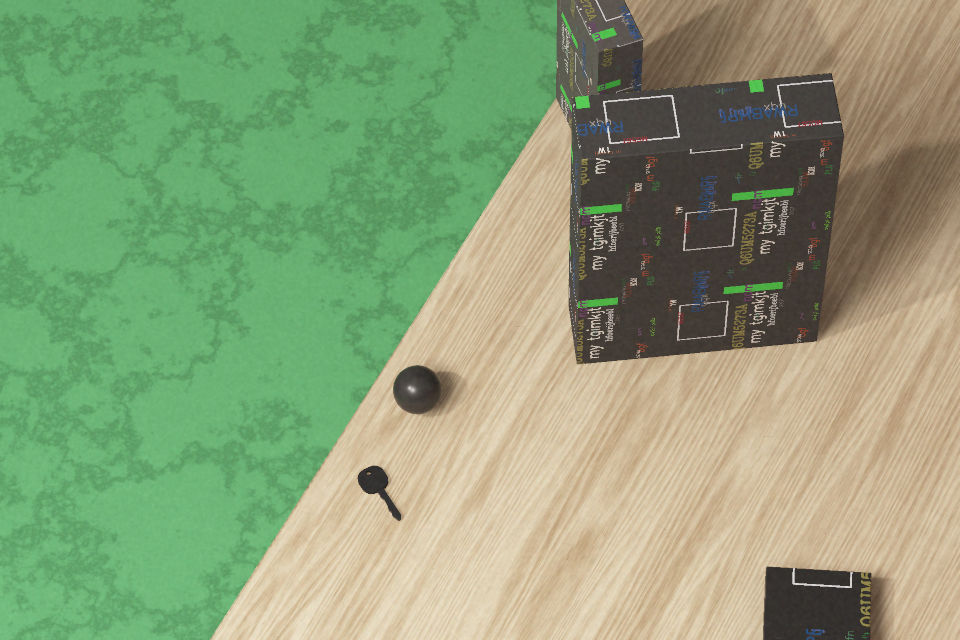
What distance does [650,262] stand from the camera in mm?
2757

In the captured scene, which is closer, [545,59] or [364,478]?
[364,478]

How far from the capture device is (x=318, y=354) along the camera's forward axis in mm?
3682

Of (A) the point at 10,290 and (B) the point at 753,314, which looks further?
(A) the point at 10,290

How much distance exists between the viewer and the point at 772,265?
277.9 cm

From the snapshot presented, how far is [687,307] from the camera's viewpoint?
110.97 inches

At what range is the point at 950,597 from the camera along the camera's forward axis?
9.049ft

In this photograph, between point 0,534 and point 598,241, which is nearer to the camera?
point 598,241

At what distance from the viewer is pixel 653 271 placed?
2.77 m

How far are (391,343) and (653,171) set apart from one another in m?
1.07

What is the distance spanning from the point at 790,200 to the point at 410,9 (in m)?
1.28

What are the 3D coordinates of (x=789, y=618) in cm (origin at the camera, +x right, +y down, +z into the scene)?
(24.0, 23.1, 272.6)

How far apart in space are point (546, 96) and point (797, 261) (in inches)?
43.69

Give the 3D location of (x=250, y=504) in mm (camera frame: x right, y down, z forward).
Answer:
(-234, 188, 3587)

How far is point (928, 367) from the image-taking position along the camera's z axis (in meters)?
2.87

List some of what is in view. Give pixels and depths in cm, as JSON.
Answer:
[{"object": "ball", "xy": [417, 389], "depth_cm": 282.1}]

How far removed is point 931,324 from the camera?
9.490 ft

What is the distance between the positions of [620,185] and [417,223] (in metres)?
1.12
